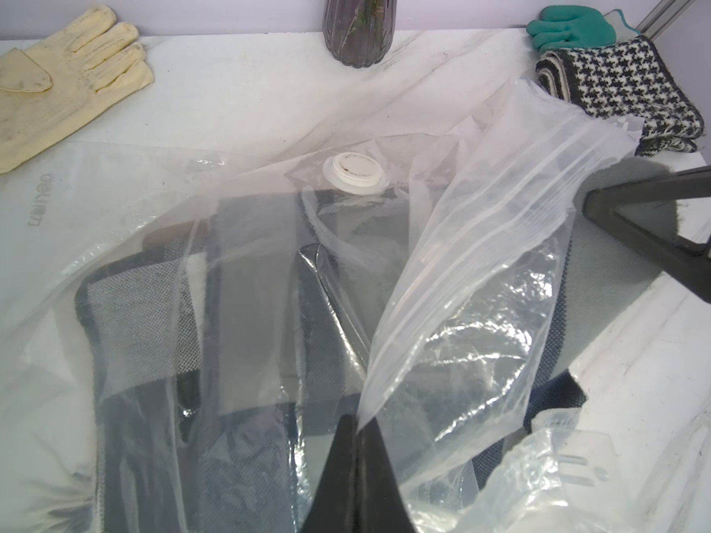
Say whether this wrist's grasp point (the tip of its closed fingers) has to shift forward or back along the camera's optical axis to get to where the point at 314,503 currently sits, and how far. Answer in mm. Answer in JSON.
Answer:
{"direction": "back", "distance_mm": 32}

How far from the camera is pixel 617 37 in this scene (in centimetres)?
54.2

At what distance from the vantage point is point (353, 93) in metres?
0.43

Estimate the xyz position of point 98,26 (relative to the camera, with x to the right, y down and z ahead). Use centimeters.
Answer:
(-33.6, -29.5, 39.4)

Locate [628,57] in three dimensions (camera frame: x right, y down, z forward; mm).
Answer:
(452, -323, 474)

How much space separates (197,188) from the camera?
36.0 centimetres

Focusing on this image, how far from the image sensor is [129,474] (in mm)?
211

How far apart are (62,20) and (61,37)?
0.04m

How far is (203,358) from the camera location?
21.8 cm

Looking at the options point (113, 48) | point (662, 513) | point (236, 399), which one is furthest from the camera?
point (113, 48)

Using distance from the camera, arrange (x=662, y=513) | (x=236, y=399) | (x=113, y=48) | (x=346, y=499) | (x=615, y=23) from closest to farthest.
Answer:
(x=346, y=499) < (x=236, y=399) < (x=662, y=513) < (x=113, y=48) < (x=615, y=23)

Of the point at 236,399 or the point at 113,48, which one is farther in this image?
the point at 113,48

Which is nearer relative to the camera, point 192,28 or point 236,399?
point 236,399

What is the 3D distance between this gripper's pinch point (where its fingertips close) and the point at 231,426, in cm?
14.9

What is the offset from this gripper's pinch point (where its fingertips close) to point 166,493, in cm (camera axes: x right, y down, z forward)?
(-12.8, 9.3, 10.9)

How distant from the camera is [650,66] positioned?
0.47 m

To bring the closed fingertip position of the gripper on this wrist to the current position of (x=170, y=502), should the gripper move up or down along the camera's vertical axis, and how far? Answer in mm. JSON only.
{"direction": "down", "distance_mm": 98}

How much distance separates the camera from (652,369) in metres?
0.36

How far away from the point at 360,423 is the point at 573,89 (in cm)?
57.8

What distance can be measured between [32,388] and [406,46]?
0.60 metres

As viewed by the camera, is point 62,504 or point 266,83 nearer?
point 62,504

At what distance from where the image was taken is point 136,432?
8.37 inches

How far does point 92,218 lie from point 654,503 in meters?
0.69

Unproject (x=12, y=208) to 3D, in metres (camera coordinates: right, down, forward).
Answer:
(-0.372, -0.059, 0.331)

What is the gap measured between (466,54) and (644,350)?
0.47 m

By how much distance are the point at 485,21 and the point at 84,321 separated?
0.66 m

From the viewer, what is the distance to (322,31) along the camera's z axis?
45.2 centimetres
